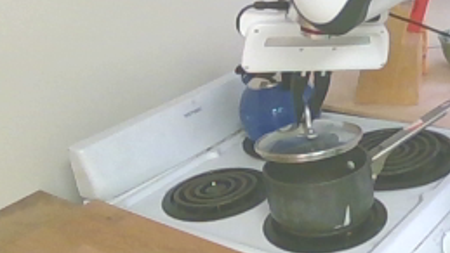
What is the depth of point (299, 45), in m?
0.910
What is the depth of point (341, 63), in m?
0.937
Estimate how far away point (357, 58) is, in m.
0.937
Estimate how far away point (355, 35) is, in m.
0.916
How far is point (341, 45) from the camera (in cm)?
92.1
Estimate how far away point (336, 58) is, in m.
0.931
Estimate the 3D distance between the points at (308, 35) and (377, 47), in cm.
10.1
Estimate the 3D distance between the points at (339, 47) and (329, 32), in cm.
17.4
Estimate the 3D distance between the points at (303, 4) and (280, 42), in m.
0.172
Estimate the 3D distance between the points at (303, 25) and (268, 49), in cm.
6.1
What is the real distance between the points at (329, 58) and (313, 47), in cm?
2.8
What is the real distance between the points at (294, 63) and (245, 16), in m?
0.091
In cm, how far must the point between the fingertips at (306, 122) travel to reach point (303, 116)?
2.3
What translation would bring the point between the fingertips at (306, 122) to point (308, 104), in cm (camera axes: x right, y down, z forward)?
0.3, -2.4, -3.2
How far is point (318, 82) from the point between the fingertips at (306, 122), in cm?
7.7
